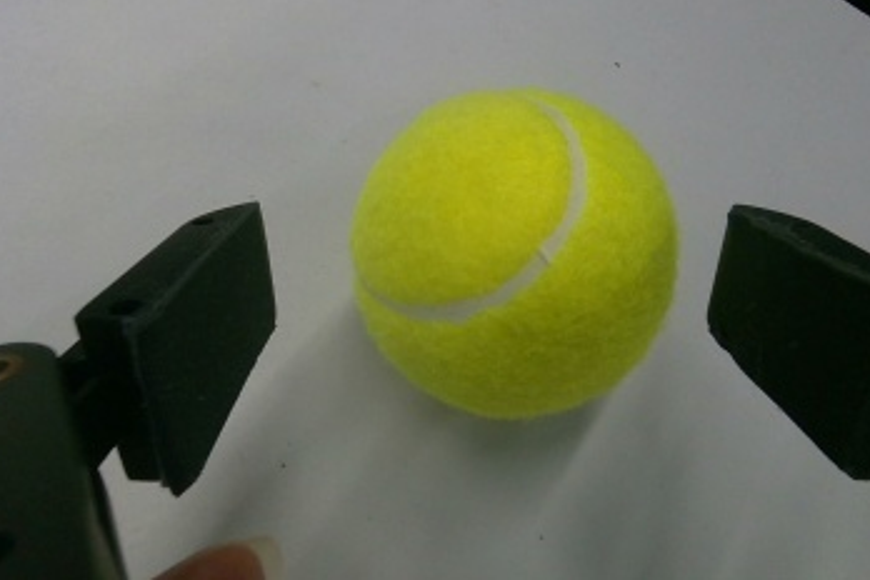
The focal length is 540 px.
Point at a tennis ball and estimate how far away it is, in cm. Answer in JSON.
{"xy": [513, 233], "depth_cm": 8.4}
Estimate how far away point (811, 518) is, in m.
0.14
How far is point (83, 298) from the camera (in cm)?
12.8
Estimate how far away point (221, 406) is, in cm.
8.3
